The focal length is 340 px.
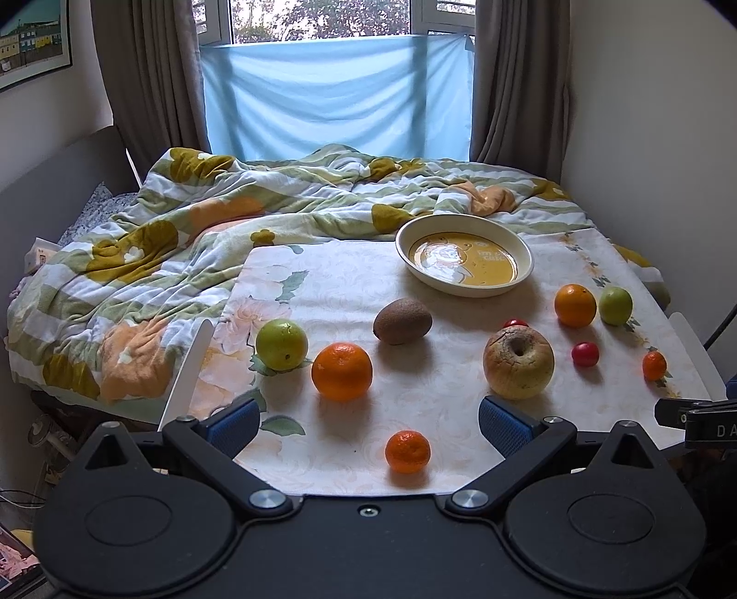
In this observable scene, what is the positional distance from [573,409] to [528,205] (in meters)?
0.920

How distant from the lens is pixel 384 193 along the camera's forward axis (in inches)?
42.95

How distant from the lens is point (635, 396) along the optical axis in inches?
11.86

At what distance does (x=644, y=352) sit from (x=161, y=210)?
128.7cm

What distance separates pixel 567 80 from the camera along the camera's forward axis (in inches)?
40.74

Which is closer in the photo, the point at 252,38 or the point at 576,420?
the point at 576,420

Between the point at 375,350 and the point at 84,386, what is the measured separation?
75.7 cm

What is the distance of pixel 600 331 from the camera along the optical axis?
0.378 metres

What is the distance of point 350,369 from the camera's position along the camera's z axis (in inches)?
11.88

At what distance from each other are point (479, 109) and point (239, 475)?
5.412 feet

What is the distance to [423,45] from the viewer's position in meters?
1.172

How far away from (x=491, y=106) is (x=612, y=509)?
165.4cm

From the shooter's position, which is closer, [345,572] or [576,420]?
[345,572]

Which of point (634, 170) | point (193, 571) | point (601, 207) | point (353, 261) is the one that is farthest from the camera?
point (601, 207)

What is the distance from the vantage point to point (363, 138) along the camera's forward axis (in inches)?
58.40

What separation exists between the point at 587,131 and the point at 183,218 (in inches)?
60.21

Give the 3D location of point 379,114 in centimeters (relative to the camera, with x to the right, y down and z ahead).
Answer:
(4.6, -97.4, 141.1)

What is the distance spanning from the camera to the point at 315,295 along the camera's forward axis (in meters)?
0.437

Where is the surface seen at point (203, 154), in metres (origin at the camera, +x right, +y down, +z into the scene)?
(-0.594, -0.600, 1.026)

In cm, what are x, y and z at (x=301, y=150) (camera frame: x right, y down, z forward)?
(-33.1, -83.4, 150.6)

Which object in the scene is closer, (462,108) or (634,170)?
(634,170)

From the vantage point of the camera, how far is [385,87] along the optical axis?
1320 mm

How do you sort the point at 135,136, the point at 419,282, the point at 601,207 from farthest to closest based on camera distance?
the point at 135,136 > the point at 601,207 > the point at 419,282
